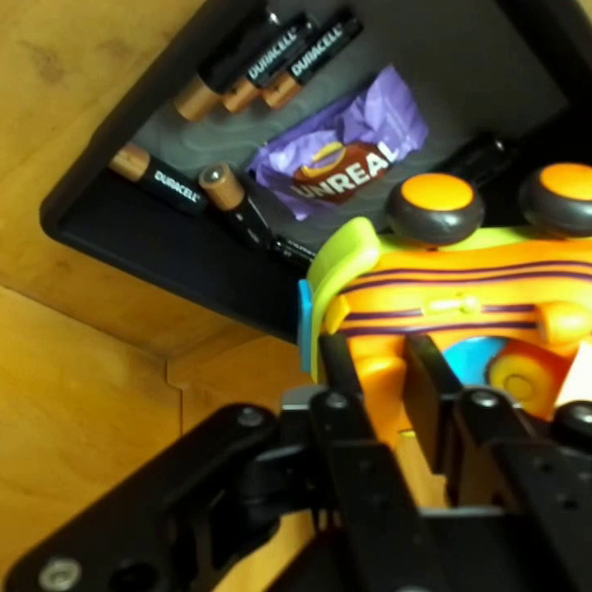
After turning the image 90 degrees counterclockwise, is the purple snack above or below the toy?
Answer: below
To increase the gap between the purple snack and the toy by moving only the purple snack, do I sweep it left or right in the image?
Answer: left
